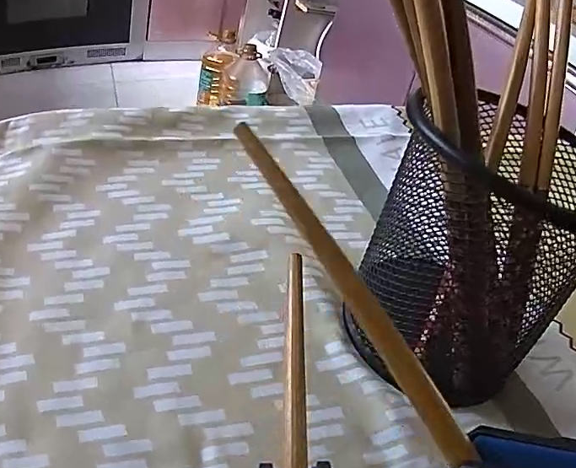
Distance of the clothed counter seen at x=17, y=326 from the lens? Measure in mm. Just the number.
180
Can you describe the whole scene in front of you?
I see a surface covered with a beige cloth with pale dash-like markings. Thin wooden sticks are in view, some of them standing in a black mesh container on the right. In the background there are bottles, a clear plastic bag and part of a dark-fronted appliance or screen.
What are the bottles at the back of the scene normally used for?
They are normally used for storing and pouring liquids.
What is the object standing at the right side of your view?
A black mesh holder
